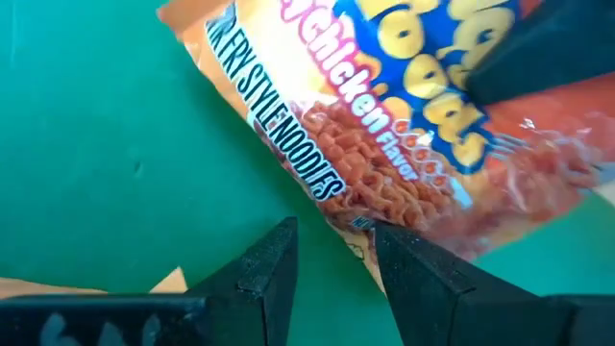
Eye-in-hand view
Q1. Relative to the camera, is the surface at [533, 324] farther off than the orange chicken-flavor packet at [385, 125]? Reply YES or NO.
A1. NO

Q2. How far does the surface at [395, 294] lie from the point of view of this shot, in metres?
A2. 0.088

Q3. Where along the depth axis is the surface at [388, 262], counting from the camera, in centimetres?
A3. 9.2

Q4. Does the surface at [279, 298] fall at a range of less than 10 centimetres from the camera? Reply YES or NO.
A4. YES

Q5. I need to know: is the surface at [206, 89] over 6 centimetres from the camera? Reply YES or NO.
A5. YES

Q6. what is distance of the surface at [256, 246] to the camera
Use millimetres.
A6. 81

